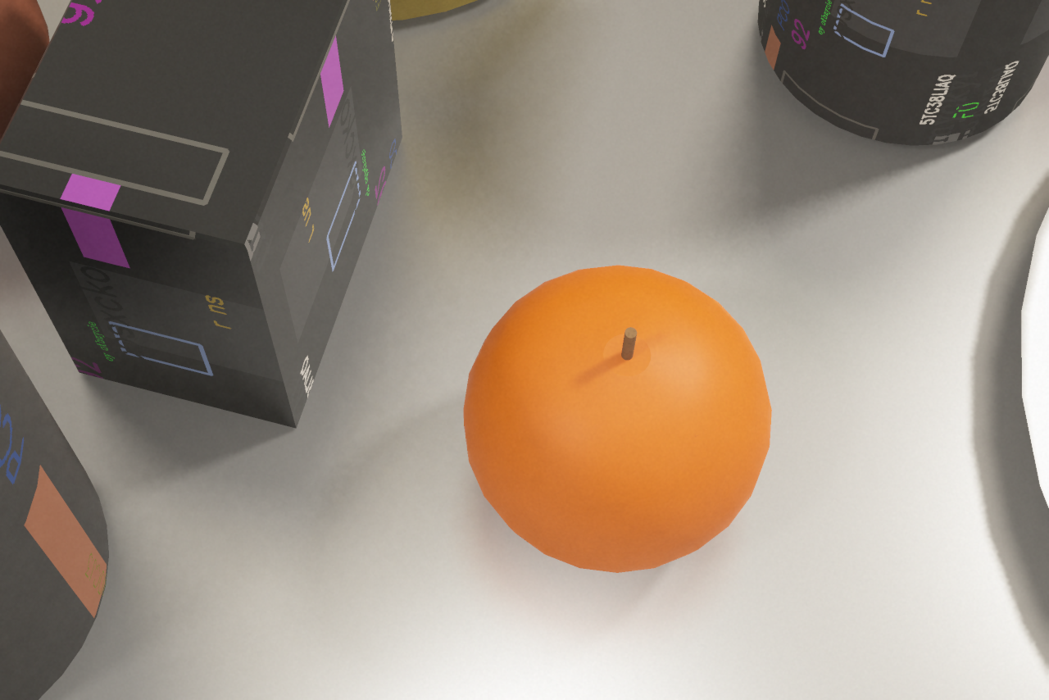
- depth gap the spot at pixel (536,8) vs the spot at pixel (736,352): 0.110 m
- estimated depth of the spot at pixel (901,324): 0.408 m
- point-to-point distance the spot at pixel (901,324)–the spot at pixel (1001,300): 0.028 m
